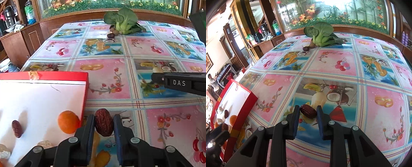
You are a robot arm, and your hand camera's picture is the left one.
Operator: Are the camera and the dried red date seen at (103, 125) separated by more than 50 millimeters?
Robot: Yes.
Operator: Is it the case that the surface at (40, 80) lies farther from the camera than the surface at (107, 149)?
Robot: Yes.
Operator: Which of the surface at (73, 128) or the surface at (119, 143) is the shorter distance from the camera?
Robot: surface at (119, 143)
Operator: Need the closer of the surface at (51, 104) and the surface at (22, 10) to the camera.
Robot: surface at (51, 104)
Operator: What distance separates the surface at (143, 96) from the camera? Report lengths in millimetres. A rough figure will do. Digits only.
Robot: 198
